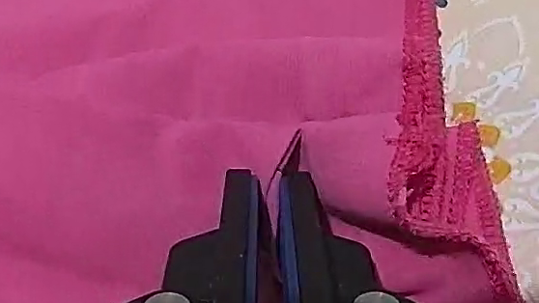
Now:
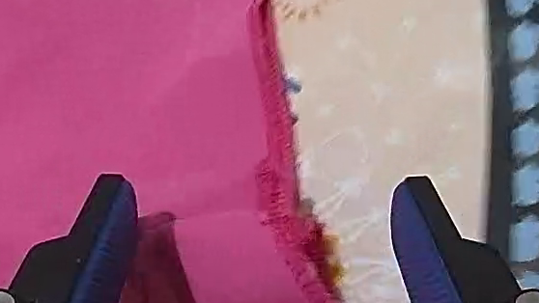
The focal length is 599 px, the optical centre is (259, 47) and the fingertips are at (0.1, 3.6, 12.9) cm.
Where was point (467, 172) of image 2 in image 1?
out of view
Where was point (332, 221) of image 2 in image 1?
[491, 111]
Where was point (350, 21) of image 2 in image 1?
out of view
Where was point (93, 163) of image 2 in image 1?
[202, 19]
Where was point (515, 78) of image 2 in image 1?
out of view
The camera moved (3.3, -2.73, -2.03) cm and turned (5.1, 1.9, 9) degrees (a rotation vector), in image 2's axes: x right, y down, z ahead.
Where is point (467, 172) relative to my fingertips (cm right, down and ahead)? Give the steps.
In image 1: out of view, so can't triangulate
Depth by eye ~ 14.5 cm
Right of the camera ~ 5.3 cm
Down from the camera ~ 3.2 cm
Offset = (right, down, depth) - fingertips = (5.3, 3.2, 14.5) - (0.1, 3.6, 12.9) = (5.2, -0.4, 1.6) cm
Between the fingers? no
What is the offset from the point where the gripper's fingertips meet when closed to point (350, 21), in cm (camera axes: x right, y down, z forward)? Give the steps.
In image 1: out of view, so can't triangulate
Depth by eye ~ 19.2 cm
Right of the camera = (x - centre x) * depth / focal length = (350 - 259) * 19.2 / 599 = 2.9 cm
Down from the camera = (y - centre y) * depth / focal length = (21 - 47) * 19.2 / 599 = -0.8 cm
Offset = (right, down, depth) - fingertips = (2.9, -0.8, 19.2) - (0.1, 3.6, 12.9) = (2.8, -4.4, 6.3) cm
Between the fingers? no
